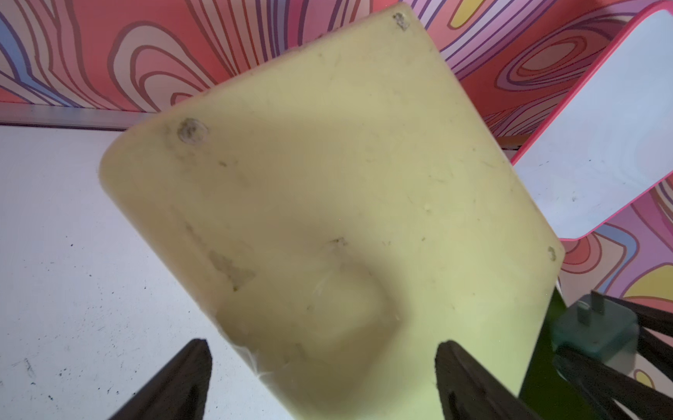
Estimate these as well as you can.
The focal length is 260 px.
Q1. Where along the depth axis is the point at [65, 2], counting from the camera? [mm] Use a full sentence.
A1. The distance between the lens and the point at [65, 2] is 191 mm.

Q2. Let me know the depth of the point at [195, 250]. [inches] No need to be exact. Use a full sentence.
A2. The point at [195, 250] has a depth from the camera of 3 in.

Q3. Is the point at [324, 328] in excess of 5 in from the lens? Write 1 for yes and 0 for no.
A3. 0

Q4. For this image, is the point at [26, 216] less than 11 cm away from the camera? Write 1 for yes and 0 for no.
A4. 0

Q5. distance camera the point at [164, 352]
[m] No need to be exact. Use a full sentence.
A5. The depth of the point at [164, 352] is 0.25 m.

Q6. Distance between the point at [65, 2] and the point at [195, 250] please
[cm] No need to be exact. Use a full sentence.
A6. The distance from the point at [65, 2] to the point at [195, 250] is 25 cm.

